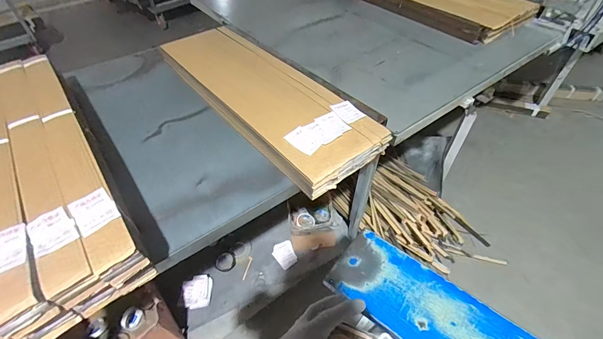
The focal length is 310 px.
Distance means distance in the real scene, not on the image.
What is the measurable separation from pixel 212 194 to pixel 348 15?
1.316m

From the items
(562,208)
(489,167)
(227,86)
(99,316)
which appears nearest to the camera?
(227,86)

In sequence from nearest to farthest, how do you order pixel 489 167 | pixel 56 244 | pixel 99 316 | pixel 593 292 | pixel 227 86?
1. pixel 56 244
2. pixel 227 86
3. pixel 99 316
4. pixel 593 292
5. pixel 489 167

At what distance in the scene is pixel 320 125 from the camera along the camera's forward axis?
960 mm

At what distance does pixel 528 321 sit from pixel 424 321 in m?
1.117

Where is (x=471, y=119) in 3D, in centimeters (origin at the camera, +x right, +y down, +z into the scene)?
(83.5, -24.5, 150.4)

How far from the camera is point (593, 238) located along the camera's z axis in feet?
5.317

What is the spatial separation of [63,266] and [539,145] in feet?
8.364

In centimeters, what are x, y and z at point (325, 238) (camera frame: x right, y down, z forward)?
(11.7, 33.2, 148.6)

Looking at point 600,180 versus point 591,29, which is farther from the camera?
point 600,180

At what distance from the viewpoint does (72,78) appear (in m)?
1.289

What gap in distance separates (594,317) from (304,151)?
5.516 ft

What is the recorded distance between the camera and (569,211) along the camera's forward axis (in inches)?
67.81

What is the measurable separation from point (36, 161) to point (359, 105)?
35.81 inches

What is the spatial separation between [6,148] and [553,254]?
92.63 inches

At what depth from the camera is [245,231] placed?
1.557 meters

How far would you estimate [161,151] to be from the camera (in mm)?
1003

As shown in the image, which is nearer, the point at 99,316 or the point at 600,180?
the point at 99,316

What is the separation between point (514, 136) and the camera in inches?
79.93

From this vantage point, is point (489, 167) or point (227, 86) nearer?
point (227, 86)

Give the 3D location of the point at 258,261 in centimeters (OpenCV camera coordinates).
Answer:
(-20.8, 44.0, 147.2)

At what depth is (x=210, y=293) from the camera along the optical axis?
4.477 feet

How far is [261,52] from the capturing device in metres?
1.207
